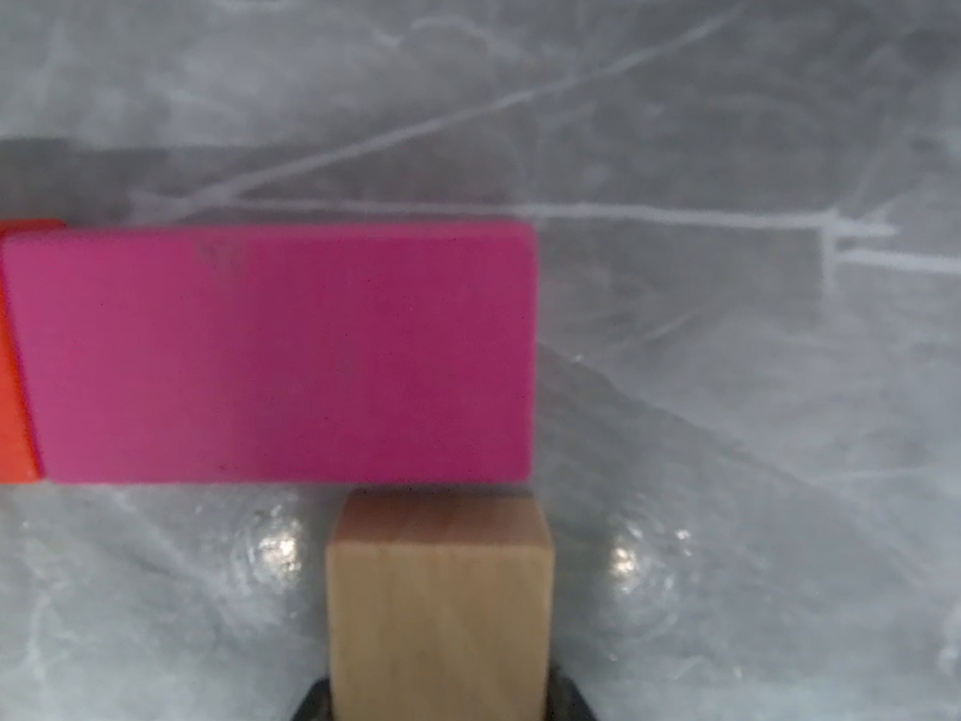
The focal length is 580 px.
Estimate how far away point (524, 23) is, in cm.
7.1
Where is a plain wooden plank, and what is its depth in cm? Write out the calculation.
Location: (441, 564)
Endpoints: (333, 702), (543, 702)
Size in pixels = 543 - 333 = 210 px
Real size ~ 2.9 cm
Distance = focal length * real size / size in pixels = 580 * 2.9 / 210 = 8.0 cm
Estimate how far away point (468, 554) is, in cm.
7.6
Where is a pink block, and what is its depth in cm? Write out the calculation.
Location: (235, 353)
Endpoints: (22, 361), (534, 351)
Size in pixels = sqrt((534 - 22)**2 + (361 - 351)**2) = 512 px
Real size ~ 6.0 cm
Distance = focal length * real size / size in pixels = 580 * 6.0 / 512 = 6.8 cm
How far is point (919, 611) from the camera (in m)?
0.089
